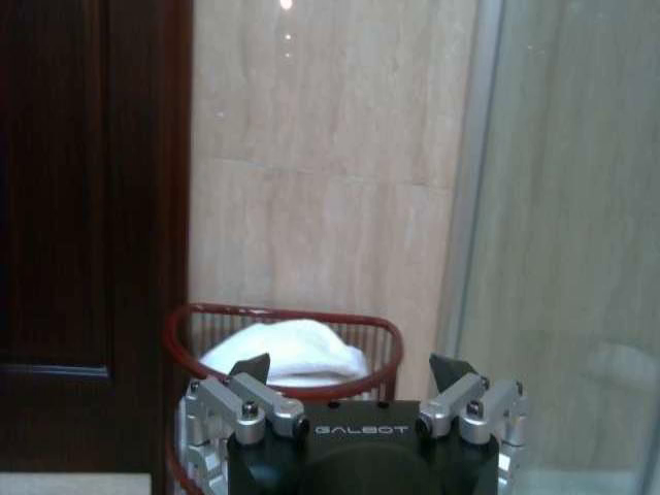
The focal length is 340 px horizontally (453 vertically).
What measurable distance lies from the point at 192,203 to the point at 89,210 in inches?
10.09

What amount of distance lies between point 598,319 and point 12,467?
110.5 cm

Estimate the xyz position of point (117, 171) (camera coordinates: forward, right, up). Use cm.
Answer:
(67.6, -44.3, 12.4)

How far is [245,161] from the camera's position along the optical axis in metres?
0.61

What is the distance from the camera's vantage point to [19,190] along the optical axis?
25.98 inches

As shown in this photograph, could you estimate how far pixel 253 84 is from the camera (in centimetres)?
59.2

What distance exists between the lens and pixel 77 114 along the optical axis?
0.65m

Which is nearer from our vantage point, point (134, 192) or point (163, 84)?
point (163, 84)

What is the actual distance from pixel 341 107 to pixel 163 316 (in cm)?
43.2

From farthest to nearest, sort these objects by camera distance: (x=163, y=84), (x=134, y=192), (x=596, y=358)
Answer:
(x=134, y=192) → (x=163, y=84) → (x=596, y=358)

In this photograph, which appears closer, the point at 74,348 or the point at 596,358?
the point at 596,358

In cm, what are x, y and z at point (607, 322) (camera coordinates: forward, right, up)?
(36.8, 30.2, -5.8)

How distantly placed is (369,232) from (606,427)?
1.332ft

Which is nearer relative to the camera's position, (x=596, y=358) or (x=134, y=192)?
(x=596, y=358)

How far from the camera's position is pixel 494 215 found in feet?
2.00

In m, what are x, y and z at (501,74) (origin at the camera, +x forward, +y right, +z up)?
(0.588, 0.294, 0.235)

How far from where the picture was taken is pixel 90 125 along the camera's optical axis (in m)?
0.66

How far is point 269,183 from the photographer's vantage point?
0.62m

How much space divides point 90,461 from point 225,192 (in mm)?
577

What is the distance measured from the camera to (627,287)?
0.35 meters

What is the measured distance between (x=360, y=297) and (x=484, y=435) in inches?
20.97

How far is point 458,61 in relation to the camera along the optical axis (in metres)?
0.63

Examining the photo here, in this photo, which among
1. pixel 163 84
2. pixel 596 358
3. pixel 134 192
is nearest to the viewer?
pixel 596 358
